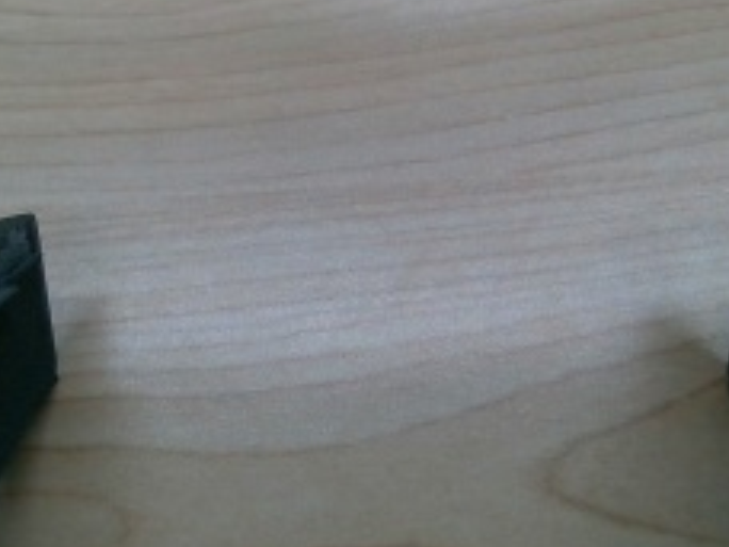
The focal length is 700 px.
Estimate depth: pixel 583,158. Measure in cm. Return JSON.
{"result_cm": 11.1}
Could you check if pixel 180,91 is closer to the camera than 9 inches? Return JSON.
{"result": true}
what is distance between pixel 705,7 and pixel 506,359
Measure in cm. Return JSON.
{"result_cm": 7.5}
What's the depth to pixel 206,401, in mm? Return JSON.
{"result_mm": 96}
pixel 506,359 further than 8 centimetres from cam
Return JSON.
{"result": true}
